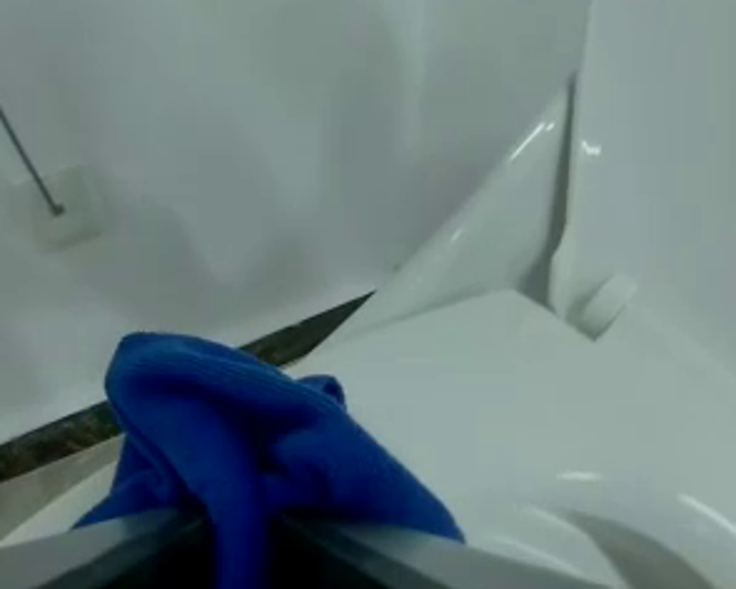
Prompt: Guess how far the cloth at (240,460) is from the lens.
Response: Approximately 93 mm.

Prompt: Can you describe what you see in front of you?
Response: My gripper is holding a bunched-up blue cloth over a glossy white toilet. Behind it is a pale wall with a dark strip along its base, and a thin rod meets a small square plate on the left.

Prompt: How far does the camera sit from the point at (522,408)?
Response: Approximately 155 mm.

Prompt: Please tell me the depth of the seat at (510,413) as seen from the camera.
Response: Approximately 152 mm.

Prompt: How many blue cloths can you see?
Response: Just one.

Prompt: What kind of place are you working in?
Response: I'm in a bathroom, right by a white toilet next to a pale wall.

